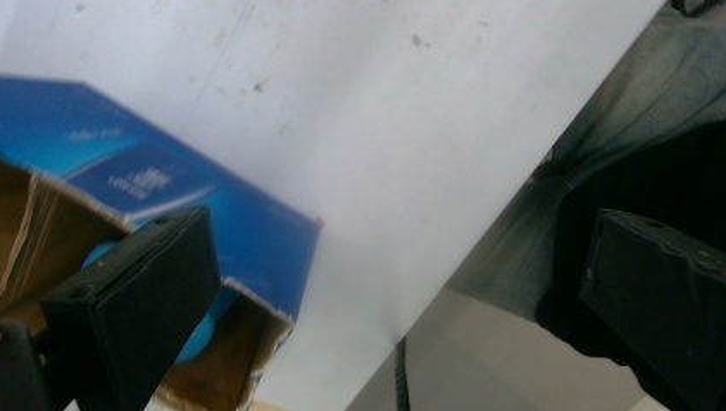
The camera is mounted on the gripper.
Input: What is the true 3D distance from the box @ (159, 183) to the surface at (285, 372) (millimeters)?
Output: 267 mm
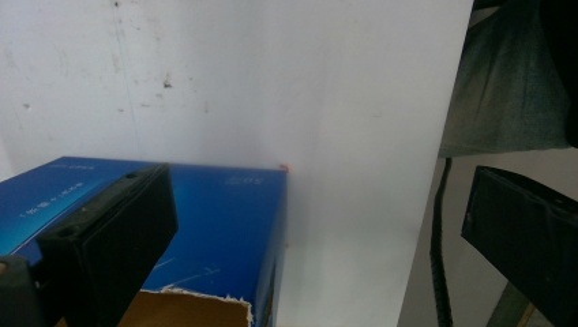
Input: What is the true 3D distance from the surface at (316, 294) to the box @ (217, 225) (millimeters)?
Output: 208 mm
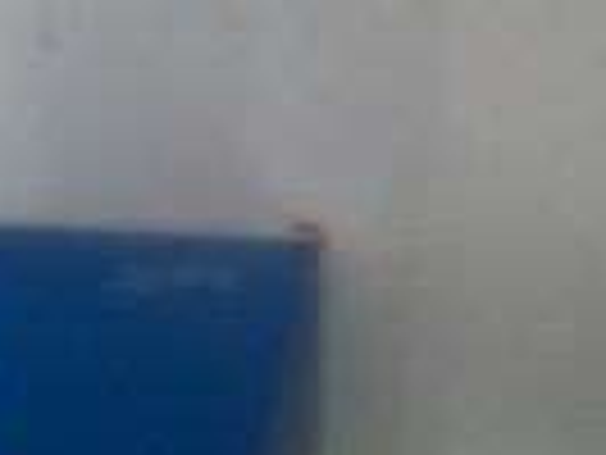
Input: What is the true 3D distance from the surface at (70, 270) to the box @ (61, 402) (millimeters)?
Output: 66 mm
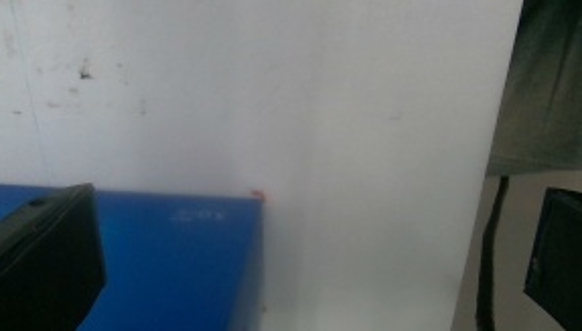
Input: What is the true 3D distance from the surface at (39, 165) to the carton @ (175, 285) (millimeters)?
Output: 163 mm
